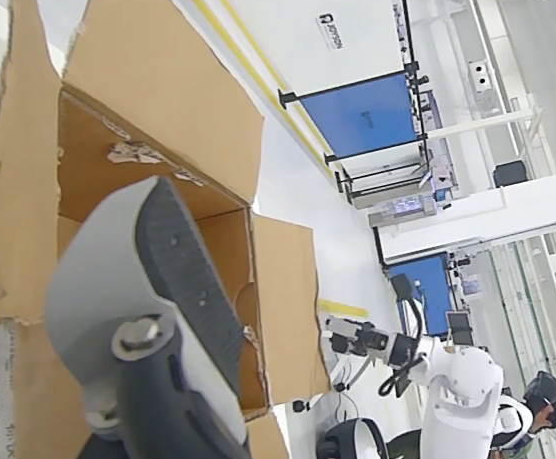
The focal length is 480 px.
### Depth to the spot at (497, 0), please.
6.43 m

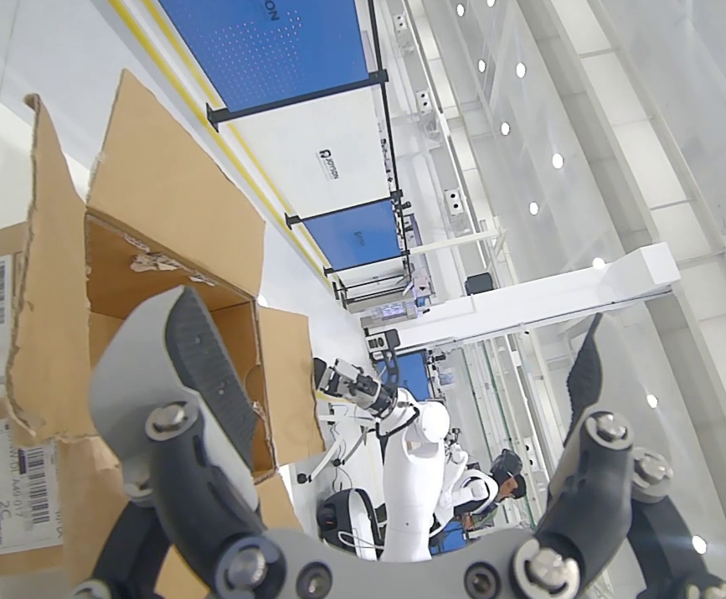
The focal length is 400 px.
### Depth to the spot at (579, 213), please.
5.64 m

